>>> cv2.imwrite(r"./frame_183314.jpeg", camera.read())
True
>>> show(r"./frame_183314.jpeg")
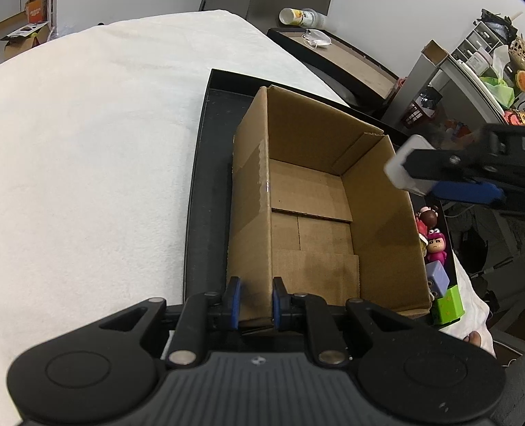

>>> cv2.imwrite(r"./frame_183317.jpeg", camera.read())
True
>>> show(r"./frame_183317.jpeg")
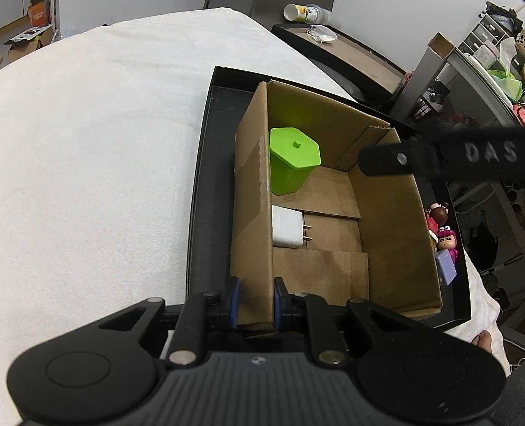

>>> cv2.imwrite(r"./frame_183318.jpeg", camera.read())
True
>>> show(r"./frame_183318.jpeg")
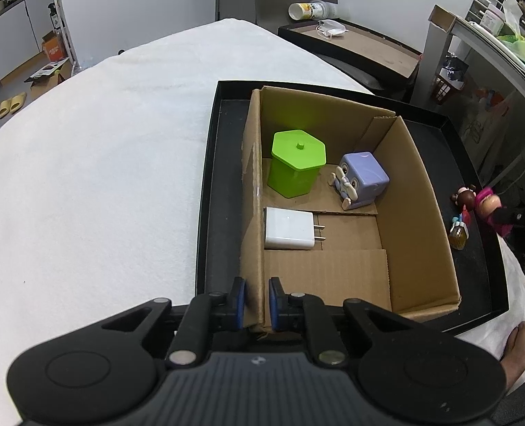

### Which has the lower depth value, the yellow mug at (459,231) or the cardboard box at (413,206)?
the cardboard box

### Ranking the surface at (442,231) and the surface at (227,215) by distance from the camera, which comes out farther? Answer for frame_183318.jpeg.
the surface at (227,215)

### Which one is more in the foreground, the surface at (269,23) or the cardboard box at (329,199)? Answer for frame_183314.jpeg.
the cardboard box at (329,199)

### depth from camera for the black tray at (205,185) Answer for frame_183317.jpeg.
about 258 millimeters

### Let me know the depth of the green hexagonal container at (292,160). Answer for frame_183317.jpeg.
about 230 millimeters

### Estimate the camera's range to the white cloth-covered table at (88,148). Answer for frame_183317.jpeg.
about 237 millimeters

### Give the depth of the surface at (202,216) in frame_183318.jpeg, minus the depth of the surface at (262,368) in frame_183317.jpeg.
185 millimeters

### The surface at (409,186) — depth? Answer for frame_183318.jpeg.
about 219 millimeters

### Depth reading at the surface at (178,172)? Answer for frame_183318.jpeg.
about 291 millimeters

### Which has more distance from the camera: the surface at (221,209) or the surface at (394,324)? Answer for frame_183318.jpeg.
the surface at (221,209)

